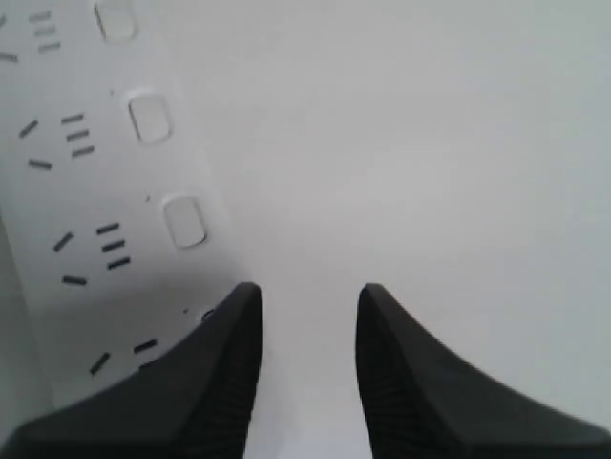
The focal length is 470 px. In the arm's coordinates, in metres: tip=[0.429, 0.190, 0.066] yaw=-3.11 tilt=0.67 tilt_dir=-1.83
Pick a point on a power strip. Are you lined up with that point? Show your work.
Power strip: at (87, 191)
Where the gripper would land if lowered straight down: (259, 345)
Error right in the picture ≈ -0.067 m
Error up in the picture ≈ 0.050 m
Picture right, in the arm's axes = (cos(yaw), sin(yaw)) = (cos(-3.11), sin(-3.11)) = (-1.000, -0.032)
Picture up, in the arm's axes = (-sin(yaw), cos(yaw)) = (0.032, -1.000)
Move = error right × picture right + error up × picture up = -0.067 × (-1.000, -0.032) + 0.050 × (0.032, -1.000) = (0.069, -0.048) m
Target = tip + move = (0.429, 0.190) + (0.069, -0.048) = (0.498, 0.142) m
Length of the move = √(0.069² + (-0.048)²) = 0.084 m
Lined up (within 0.02 m)? 0.084 ≥ 0.02, so no
